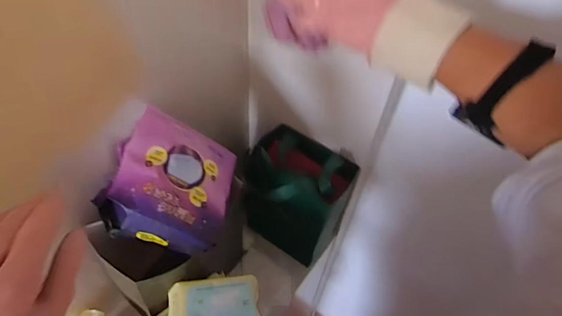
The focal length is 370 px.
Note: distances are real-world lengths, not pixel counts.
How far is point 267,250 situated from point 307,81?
1.162 feet

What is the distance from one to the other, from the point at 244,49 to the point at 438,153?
1.220 ft

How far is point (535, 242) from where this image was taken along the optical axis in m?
0.267

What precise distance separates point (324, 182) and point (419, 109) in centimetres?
20.8

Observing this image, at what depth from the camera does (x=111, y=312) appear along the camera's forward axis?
67.7cm

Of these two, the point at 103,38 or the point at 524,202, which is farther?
the point at 103,38

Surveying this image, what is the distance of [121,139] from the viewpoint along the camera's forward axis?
1.652 ft

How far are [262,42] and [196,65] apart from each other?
120 millimetres

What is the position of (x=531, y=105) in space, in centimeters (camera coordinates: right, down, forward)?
(22.0, -4.6, 32.7)

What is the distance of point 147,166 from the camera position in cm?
45.7

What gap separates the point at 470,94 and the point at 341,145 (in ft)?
0.957

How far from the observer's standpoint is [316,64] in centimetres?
54.5

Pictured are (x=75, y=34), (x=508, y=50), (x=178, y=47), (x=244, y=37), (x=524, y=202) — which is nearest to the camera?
(x=524, y=202)

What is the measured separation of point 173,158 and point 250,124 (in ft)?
0.955

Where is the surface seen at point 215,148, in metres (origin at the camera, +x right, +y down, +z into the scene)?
(-0.094, -0.014, 0.534)

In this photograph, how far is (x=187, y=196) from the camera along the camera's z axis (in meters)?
0.465

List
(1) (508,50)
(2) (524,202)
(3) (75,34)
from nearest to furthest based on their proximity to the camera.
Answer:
(2) (524,202)
(1) (508,50)
(3) (75,34)

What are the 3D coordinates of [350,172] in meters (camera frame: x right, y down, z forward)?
(0.116, 0.024, 0.625)

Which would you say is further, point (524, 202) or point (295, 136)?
point (295, 136)

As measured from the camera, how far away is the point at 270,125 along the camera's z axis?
715 millimetres

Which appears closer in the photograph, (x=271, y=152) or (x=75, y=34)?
(x=75, y=34)

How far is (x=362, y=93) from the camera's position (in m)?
0.530

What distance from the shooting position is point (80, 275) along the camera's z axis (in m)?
0.639
